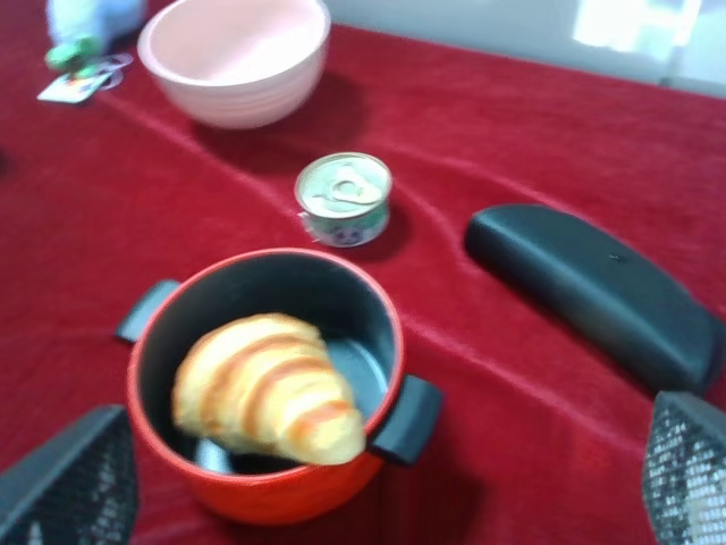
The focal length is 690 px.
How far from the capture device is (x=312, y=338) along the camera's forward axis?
0.376 metres

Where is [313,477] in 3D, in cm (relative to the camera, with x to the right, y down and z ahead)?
(-2.5, 9.7, 33.2)

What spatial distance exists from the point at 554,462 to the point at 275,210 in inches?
10.64

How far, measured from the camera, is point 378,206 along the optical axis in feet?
1.584

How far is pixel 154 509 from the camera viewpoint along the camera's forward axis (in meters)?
0.389

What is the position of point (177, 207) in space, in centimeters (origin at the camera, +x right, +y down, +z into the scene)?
(-14.5, -5.2, 53.5)

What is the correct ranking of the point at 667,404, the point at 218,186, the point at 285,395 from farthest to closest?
the point at 218,186
the point at 285,395
the point at 667,404

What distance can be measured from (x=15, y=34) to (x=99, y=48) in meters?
0.109

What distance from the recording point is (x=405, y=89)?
61.4cm

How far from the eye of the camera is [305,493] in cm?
34.3

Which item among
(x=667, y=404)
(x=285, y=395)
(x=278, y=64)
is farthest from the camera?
(x=278, y=64)

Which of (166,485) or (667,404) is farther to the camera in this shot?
(166,485)

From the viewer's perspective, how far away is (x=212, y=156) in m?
0.570

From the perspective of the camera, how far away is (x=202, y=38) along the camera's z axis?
2.008 ft

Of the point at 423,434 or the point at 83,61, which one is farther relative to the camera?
the point at 83,61

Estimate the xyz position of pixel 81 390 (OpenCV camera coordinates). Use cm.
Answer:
(-17.9, 7.3, 43.9)

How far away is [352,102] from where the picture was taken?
60.5 cm

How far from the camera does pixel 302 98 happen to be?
0.571 metres

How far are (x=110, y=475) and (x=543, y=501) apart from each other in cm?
32.4

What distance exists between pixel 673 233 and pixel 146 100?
17.71 inches

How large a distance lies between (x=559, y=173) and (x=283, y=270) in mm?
243

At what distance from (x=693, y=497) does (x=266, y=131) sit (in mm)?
530

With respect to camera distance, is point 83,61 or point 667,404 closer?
point 667,404
